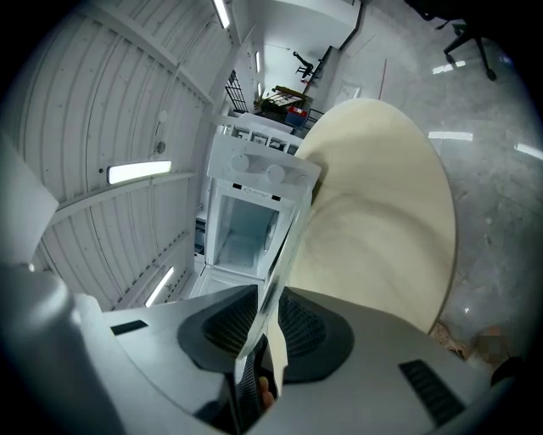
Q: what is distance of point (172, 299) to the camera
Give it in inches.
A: 131.8 inches.
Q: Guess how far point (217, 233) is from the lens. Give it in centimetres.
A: 38.2 centimetres.
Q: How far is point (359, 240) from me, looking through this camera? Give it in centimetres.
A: 14.9 centimetres.
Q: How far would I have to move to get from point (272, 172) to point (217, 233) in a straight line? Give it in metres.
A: 0.253 metres.
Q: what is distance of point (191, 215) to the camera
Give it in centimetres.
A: 374.5 centimetres.
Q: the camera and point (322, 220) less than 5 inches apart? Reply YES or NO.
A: NO.
